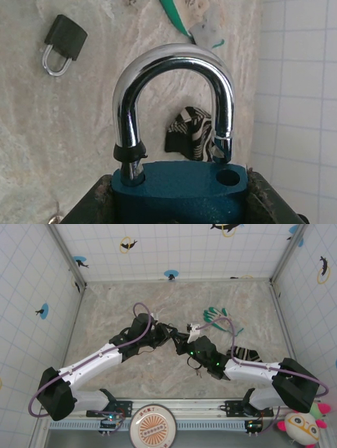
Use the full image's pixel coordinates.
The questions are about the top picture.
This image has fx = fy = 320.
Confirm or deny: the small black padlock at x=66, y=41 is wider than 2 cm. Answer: Yes.
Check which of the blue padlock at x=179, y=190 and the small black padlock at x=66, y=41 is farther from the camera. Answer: The small black padlock.
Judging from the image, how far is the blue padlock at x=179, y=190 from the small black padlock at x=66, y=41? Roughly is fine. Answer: Around 22 cm.
